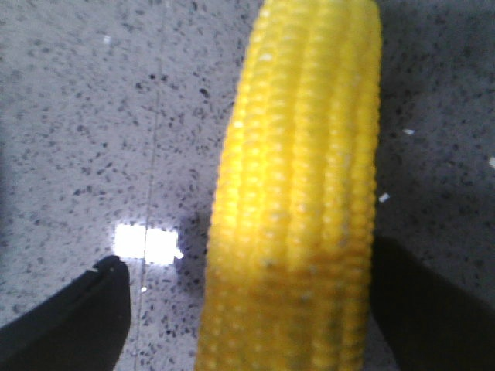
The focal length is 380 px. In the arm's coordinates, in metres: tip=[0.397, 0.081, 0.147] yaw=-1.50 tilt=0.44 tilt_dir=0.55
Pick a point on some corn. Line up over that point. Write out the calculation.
Corn: at (286, 308)
Where the gripper would land: (254, 281)
Gap right in the image ≈ 0.012 m
Gap up in the image ≈ -0.002 m
Image right, in the arm's axes = (cos(yaw), sin(yaw)) = (cos(-1.50), sin(-1.50)) = (0.071, -0.997)
Image up, in the arm's axes = (-sin(yaw), cos(yaw)) = (0.997, 0.071)
Move = gap right × image right + gap up × image up = 0.012 × (0.071, -0.997) + (-0.002) × (0.997, 0.071) = (-0.001, -0.012) m
Target = tip + move = (0.397, 0.081) + (-0.001, -0.012) = (0.396, 0.069) m
Distance to move = √((-0.001)² + (-0.012)²) = 0.012 m
Already lined up (within 0.02 m)? 0.012 < 0.02, so yes
